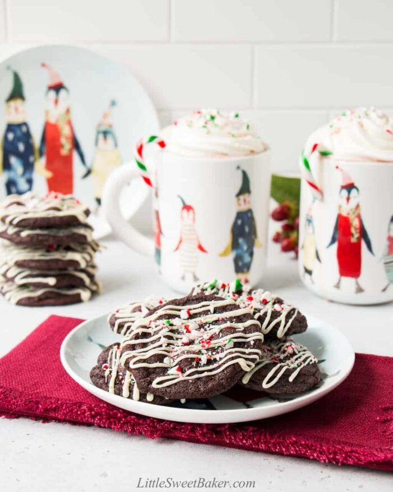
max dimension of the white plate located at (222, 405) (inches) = 6.3
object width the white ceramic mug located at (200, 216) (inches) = 4.7
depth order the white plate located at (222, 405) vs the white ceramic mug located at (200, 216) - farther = white ceramic mug
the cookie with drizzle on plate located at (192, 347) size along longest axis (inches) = 3.1
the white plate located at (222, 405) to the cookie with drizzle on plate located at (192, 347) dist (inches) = 1.5
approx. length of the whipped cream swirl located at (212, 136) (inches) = 3.0
